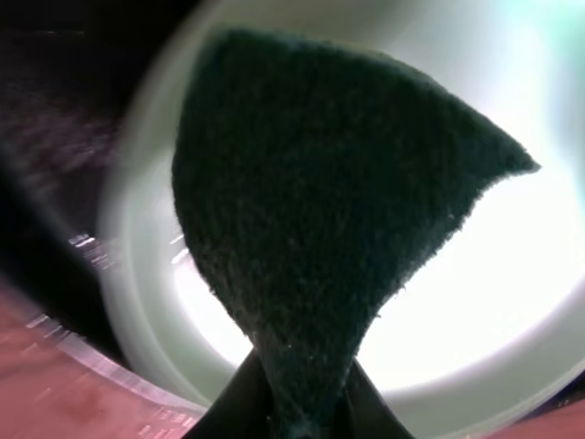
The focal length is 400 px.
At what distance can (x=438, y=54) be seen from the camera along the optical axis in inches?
4.91

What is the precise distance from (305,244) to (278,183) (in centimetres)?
1.2

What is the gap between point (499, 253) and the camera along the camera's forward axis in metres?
0.160

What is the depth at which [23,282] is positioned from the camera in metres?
0.128

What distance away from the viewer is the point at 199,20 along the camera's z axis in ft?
0.335

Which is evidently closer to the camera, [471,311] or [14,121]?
[14,121]

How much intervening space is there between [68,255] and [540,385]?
212 mm

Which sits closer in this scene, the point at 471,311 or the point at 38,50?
the point at 38,50

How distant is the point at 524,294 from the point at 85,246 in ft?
0.576

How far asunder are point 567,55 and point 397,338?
0.395ft

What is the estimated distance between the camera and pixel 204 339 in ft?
0.475

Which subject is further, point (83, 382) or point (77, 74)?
point (83, 382)

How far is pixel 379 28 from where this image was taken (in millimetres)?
118

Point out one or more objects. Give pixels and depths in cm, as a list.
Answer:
- black tray (18, 146): 10.8 cm

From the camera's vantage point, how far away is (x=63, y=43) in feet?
0.324

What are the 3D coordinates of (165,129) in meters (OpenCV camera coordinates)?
(-0.035, -0.025, 0.109)

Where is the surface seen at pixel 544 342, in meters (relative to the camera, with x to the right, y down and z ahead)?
(0.118, 0.058, 0.182)

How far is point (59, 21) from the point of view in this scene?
0.097m
